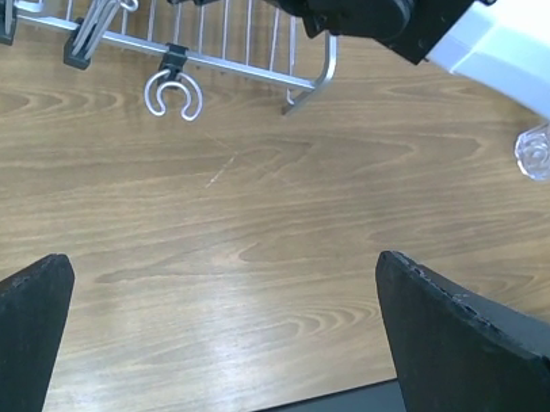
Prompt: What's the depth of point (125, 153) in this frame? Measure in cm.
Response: 47.3

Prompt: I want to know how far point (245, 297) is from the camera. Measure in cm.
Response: 50.0

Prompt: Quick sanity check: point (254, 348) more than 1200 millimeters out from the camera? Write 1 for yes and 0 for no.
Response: 0

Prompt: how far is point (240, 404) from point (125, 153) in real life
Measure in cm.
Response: 25.2

